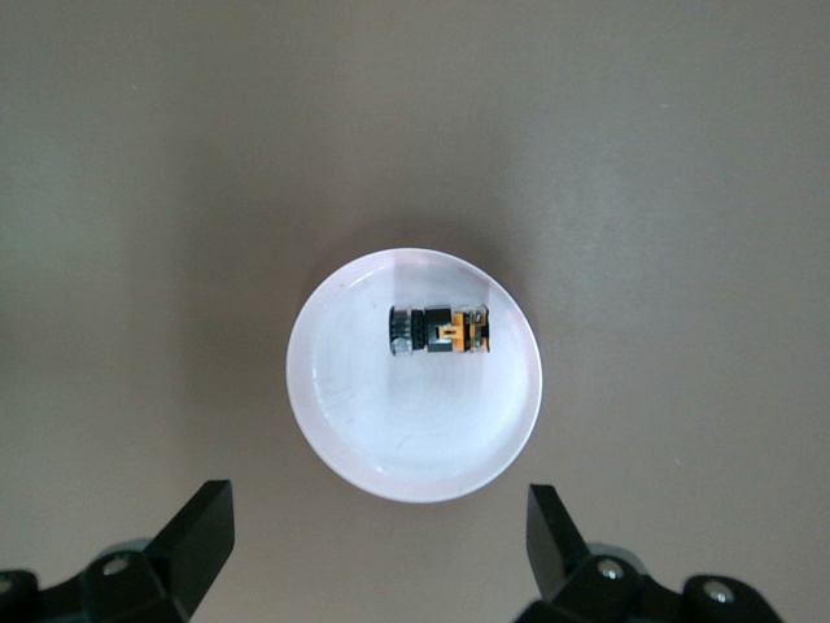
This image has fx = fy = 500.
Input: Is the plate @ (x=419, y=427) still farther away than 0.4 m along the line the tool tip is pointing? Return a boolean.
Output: False
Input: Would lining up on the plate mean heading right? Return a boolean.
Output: True
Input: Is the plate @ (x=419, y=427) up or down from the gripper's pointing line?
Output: Down
